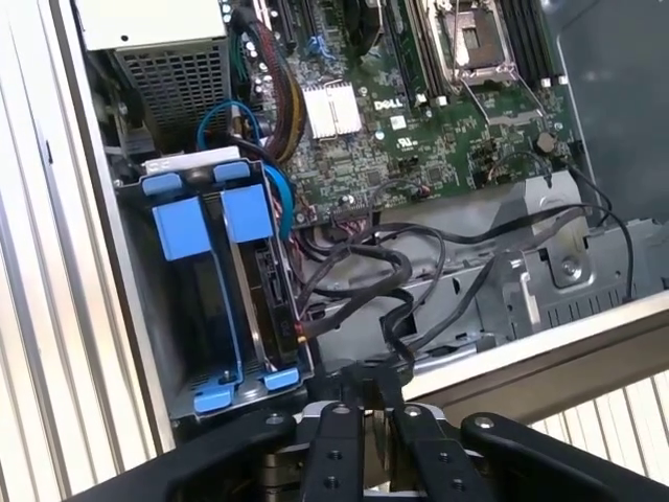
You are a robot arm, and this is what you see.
what is distance of the spot at pixel <324, 309> to the camera
Answer: 10.7 inches
ok so the spot at pixel <333, 282> and the spot at pixel <209, 249>, which one is further away from the camera in this shot
Answer: The spot at pixel <333, 282>
Camera-to-spot at pixel <412, 24> range?
Answer: 14.5 inches
How far back from the lens is the spot at pixel <95, 358>?
Answer: 12.8 inches
At what distance from the camera does the spot at pixel <186, 286> appear?
Answer: 13.0 inches
How far away from the viewer does the spot at pixel <346, 110> sit?
Answer: 13.9 inches
